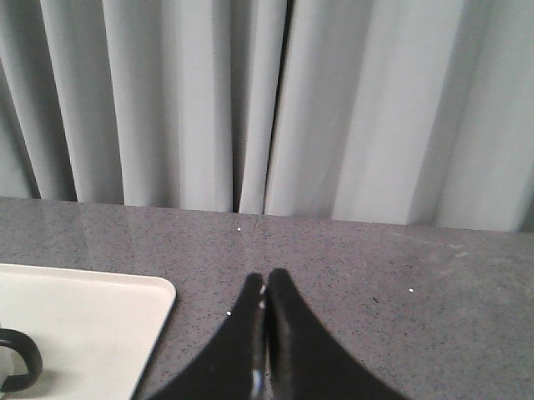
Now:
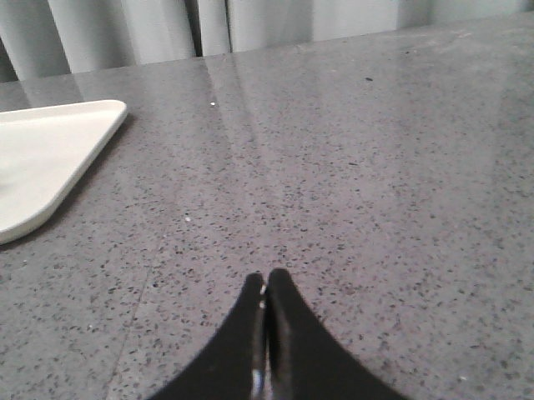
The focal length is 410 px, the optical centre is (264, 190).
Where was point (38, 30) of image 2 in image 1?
[104, 162]
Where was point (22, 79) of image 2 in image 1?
[81, 200]
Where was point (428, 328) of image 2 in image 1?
out of view
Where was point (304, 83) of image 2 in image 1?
[323, 287]
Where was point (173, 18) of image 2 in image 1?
[221, 181]
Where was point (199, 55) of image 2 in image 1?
[236, 211]
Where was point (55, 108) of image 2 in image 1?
[115, 273]
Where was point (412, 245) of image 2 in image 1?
out of view
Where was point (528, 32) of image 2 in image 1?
[514, 269]
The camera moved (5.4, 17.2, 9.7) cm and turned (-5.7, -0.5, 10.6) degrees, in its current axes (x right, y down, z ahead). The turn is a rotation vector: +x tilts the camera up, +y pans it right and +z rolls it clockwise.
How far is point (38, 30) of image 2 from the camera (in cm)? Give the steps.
In image 1: (104, 162)
Lens distortion: small
Without the rotation = (104, 162) rotated by (5.7, 0.5, -10.6) degrees = (101, 151)
Disparity in y = 151 - 30 = 121 px
Pixels from centre = 151 - 190 = -39 px
Depth = (focal length × move down - pixels from centre × move ahead) / disparity = (410 × 17.2 - (-39) × 9.7) / 121 = (7052 - (-378.3)) / 121 = 7430.3 / 121 = 61.4 cm
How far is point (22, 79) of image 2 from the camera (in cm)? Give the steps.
In image 1: (81, 200)
Lens distortion: small
Without the rotation = (81, 200) rotated by (5.7, 0.5, -10.6) degrees = (87, 192)
Disparity in y = 192 - 79 = 113 px
Pixels from centre = 192 - 190 = 2 px
Depth = (focal length × move down - pixels from centre × move ahead) / disparity = (410 × 17.2 - 2 × 9.7) / 113 = (7052 - 19.4) / 113 = 7032.6 / 113 = 62.2 cm
